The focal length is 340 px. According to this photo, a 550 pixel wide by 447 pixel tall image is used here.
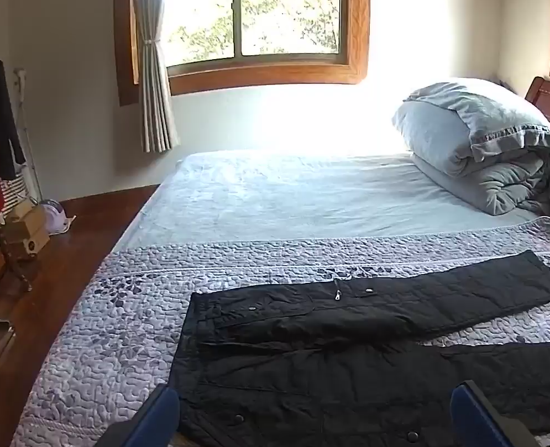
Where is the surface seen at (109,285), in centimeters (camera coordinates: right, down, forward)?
(-44.8, 14.6, 82.2)

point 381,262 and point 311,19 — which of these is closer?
point 381,262

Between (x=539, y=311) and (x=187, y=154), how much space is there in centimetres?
221.1

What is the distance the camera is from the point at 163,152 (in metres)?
2.296

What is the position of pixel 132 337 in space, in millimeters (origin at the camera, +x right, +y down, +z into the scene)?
(-303, 224, 637)

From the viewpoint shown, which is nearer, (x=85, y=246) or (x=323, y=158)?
(x=323, y=158)

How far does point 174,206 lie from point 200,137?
114.7 cm

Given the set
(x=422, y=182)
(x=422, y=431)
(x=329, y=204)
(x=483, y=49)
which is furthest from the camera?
(x=483, y=49)

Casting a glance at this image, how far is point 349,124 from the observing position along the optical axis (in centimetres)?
222.0

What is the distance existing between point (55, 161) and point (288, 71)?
6.134 ft

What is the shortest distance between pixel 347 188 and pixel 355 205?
0.162m

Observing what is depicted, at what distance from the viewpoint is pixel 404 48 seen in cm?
199.3

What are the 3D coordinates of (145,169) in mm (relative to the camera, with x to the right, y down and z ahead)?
(-947, -422, 2350)

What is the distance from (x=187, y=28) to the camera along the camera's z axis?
201.0 cm

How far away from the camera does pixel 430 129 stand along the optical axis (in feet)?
4.295

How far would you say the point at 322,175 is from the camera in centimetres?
145.4

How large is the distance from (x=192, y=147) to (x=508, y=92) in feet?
6.303

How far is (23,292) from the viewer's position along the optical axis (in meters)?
1.645

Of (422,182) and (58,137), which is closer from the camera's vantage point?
(422,182)

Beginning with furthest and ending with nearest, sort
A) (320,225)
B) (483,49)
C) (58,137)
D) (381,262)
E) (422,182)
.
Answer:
(58,137), (483,49), (422,182), (320,225), (381,262)

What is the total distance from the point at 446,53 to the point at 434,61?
0.120m

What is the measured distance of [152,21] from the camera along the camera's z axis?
1.735 metres

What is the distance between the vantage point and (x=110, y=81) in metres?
2.052
